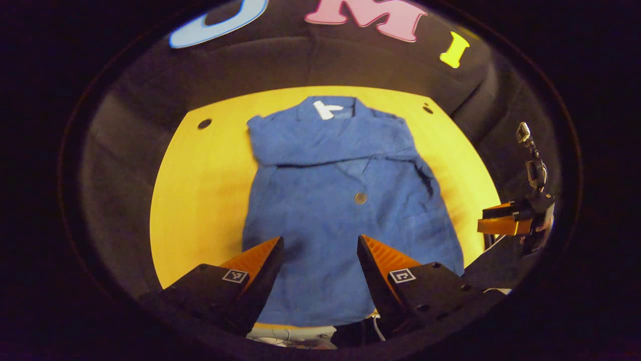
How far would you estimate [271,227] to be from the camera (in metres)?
0.239

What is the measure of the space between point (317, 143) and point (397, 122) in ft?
0.669

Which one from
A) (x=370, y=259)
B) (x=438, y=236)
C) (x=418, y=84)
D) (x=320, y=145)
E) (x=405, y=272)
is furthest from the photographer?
(x=418, y=84)

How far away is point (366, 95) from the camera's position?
1.477 ft

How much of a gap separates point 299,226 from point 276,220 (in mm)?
40

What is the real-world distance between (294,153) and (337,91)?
1.083 ft

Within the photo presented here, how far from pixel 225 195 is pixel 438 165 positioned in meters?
0.495

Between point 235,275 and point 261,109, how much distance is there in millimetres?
474

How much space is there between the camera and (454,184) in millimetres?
294

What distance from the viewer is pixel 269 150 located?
0.316 metres

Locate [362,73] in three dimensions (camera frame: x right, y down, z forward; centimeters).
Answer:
(14.8, -44.3, 42.2)

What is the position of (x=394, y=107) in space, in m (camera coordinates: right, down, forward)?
(0.243, -0.287, 0.427)

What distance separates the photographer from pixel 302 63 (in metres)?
0.357

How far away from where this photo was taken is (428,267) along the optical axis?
6.9cm

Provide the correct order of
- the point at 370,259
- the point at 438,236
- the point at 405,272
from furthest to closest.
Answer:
the point at 438,236 > the point at 370,259 > the point at 405,272

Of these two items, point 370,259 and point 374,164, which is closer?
point 370,259

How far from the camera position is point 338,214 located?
0.259 metres

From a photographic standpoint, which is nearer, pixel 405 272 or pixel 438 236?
pixel 405 272

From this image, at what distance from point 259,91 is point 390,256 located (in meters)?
0.602

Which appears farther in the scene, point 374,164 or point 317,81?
point 317,81

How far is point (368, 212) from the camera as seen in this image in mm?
257

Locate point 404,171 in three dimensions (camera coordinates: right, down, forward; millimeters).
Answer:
(167, -31, 288)

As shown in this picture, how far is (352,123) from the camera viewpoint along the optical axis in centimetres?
35.5
